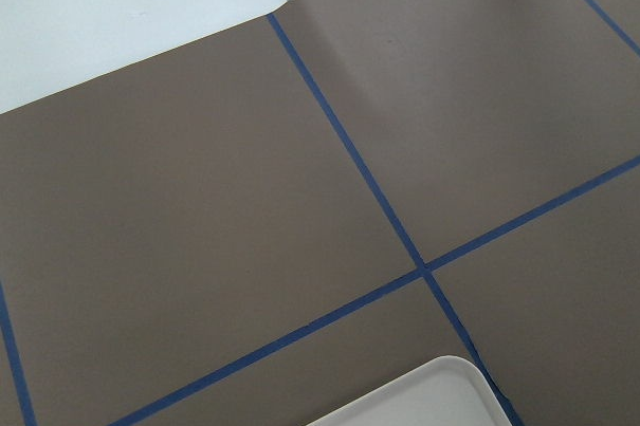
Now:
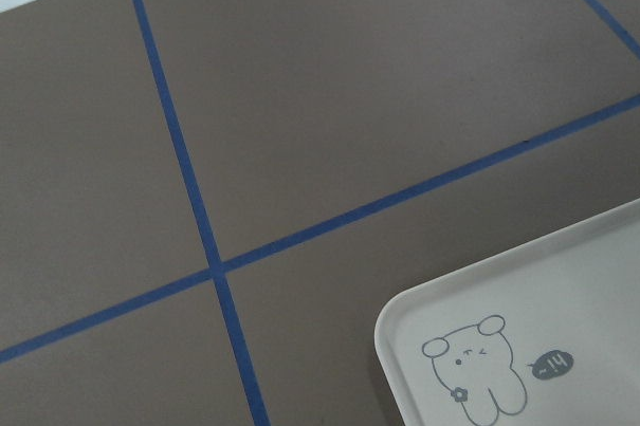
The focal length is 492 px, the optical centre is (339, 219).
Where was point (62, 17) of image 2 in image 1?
out of view
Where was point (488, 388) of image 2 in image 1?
out of view
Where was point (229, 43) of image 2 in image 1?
[57, 226]
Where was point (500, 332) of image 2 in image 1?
out of view
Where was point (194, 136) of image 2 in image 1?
[22, 328]
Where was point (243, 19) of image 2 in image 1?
[72, 199]
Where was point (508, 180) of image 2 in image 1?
[288, 366]
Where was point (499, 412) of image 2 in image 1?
out of view
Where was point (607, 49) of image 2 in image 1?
[379, 235]
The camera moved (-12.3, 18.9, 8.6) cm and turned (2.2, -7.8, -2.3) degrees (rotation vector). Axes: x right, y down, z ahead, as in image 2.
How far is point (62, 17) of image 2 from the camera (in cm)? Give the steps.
In image 1: out of view, so can't triangulate
Depth ~ 52.4 cm
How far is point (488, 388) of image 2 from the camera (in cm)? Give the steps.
In image 1: out of view, so can't triangulate
Depth ~ 31.8 cm
